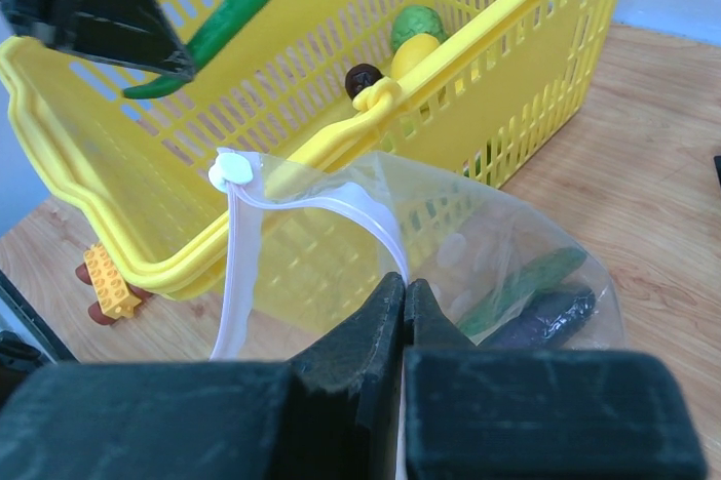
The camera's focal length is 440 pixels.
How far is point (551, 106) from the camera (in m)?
0.426
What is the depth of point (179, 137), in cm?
46.1
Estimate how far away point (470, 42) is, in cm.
24.9
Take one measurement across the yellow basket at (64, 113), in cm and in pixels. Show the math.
Actual size ≈ 45.1 cm
Opposite edges: (42, 178), (589, 78)
Apparent size = √((589 − 42)² + (178 − 78)²) = 556 px
